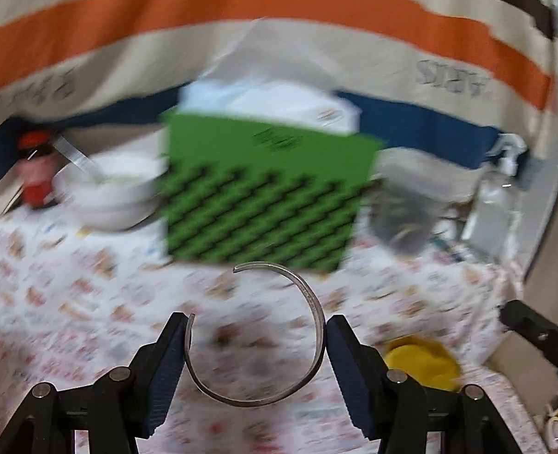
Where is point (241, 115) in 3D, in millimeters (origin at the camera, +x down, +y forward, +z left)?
(-90, 214, 29)

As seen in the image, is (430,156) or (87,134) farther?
(430,156)

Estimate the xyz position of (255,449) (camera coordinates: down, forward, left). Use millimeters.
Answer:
(211, 210, 18)

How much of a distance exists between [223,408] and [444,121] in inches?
17.02

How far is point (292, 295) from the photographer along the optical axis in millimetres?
307

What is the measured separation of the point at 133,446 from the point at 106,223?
0.242 m

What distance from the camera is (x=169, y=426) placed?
208 mm

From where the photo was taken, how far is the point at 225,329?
12.56 inches

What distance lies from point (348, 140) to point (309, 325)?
8.90 inches

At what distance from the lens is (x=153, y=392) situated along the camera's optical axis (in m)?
0.061

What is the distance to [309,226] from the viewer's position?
0.246m

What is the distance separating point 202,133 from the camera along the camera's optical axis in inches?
7.65

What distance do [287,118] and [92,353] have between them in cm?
33.5

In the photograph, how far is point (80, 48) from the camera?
18.2 cm

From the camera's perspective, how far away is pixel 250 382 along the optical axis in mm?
286

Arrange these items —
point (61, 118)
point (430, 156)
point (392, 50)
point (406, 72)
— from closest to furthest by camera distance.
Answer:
point (61, 118) → point (392, 50) → point (406, 72) → point (430, 156)

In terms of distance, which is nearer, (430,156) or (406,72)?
(406,72)

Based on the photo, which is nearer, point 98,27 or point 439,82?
point 98,27

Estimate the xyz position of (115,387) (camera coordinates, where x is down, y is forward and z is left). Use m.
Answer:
(0.042, 0.056, 0.042)

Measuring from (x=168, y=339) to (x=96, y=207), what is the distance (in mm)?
193

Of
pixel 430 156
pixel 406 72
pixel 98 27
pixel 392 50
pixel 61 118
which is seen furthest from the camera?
pixel 430 156

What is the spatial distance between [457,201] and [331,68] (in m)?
0.264

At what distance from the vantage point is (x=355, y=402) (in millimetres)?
70
